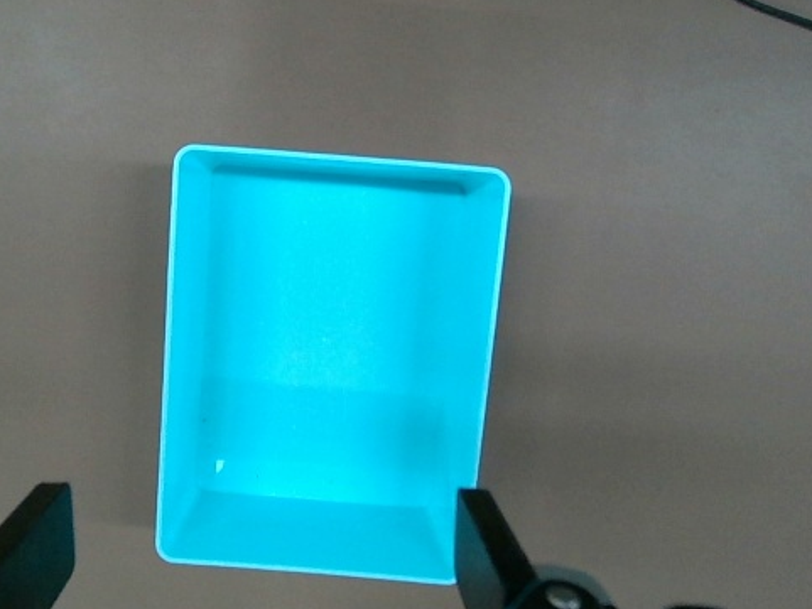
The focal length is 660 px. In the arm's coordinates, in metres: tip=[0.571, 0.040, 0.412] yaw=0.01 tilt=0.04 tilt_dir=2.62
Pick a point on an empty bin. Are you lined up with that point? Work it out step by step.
Empty bin: at (171, 365)
Spot straight below the gripper: (313, 286)
Offset right in the picture ≈ -0.106 m
Offset up in the picture ≈ -0.049 m
Picture right, in the arm's axes = (cos(yaw), sin(yaw)) = (cos(0.01), sin(0.01)) = (1.000, 0.010)
Picture up, in the arm's axes = (-sin(yaw), cos(yaw)) = (-0.010, 1.000)
Move = offset right × picture right + offset up × picture up = -0.106 × (1.000, 0.010) + (-0.049) × (-0.010, 1.000) = (-0.106, -0.050) m
New position = tip + move = (0.571, 0.040) + (-0.106, -0.050) = (0.465, -0.010) m
Length of the move = √((-0.106)² + (-0.050)²) = 0.117 m
Lined up (within 0.02 m)? 0.117 ≥ 0.02, so no
